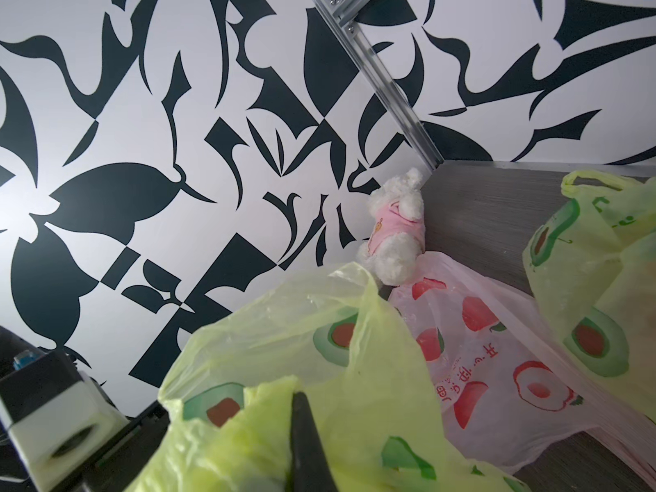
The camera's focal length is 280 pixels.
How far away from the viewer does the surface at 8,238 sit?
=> 462 mm
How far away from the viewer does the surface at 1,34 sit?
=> 396 mm
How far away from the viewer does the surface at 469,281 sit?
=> 437 mm
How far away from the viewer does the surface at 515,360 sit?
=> 362 mm
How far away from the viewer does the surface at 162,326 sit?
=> 630 mm
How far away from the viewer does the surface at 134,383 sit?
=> 639 mm
